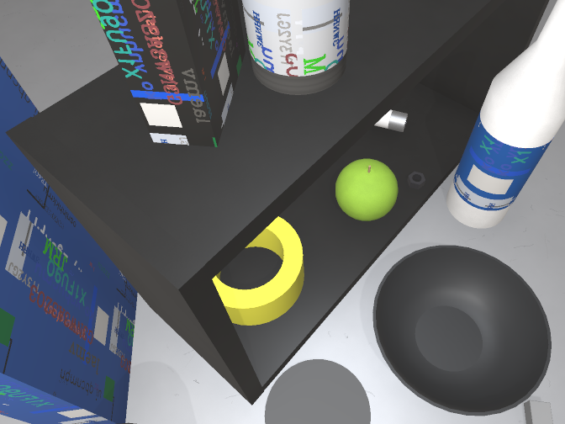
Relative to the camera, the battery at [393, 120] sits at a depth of six hundred seven millimetres.
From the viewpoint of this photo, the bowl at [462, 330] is four hundred seventy-eight millimetres away.
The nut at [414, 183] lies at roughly five hundred sixty-one millimetres from the camera.
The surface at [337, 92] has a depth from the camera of two hundred ninety-two millimetres.
